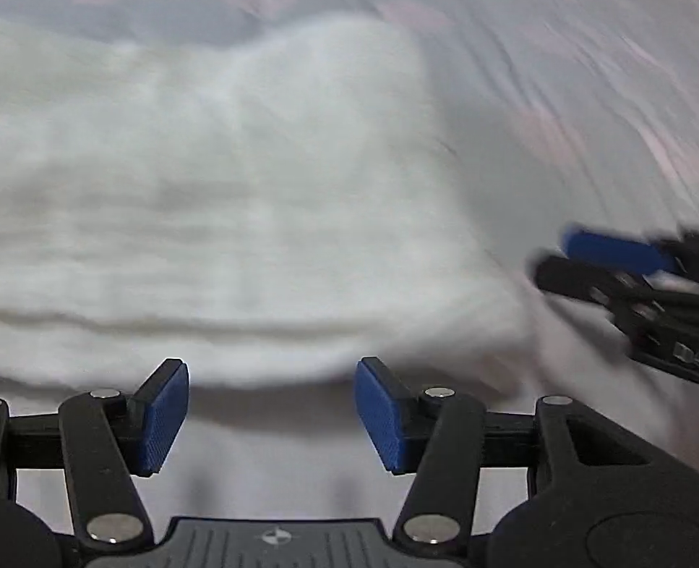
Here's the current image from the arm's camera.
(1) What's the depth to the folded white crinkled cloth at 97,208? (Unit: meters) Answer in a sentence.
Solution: The camera is separated from the folded white crinkled cloth at 97,208 by 0.201 m.
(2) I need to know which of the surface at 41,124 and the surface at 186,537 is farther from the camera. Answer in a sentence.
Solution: Given the surface at 41,124 and the surface at 186,537, the farther one from the lens is the surface at 41,124.
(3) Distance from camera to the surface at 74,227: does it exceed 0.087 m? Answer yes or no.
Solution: Yes
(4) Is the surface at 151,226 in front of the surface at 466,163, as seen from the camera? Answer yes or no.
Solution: Yes
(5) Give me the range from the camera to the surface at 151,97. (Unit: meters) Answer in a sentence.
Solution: The estimated depth of the surface at 151,97 from the camera is 0.252 m.
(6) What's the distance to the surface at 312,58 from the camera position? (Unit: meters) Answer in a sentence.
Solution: The distance from the camera to the surface at 312,58 is 0.261 m.
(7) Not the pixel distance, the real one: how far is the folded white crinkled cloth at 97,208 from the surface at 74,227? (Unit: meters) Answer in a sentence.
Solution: The folded white crinkled cloth at 97,208 and the surface at 74,227 are 0.013 m apart.
